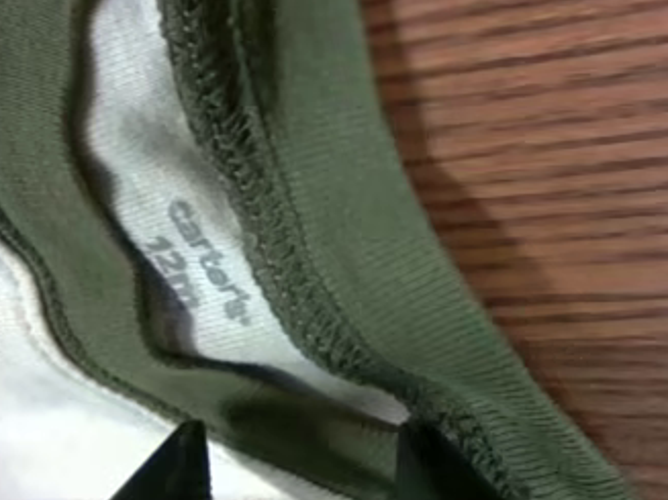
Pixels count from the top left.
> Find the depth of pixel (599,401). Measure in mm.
About 88 millimetres.
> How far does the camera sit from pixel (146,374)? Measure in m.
About 0.11 metres.
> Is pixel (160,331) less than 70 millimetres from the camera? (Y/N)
N.
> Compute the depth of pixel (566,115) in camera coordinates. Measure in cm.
About 7 centimetres.
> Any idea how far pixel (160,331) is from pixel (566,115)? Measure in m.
About 0.07 metres.
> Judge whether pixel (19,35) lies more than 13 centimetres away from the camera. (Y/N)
N.
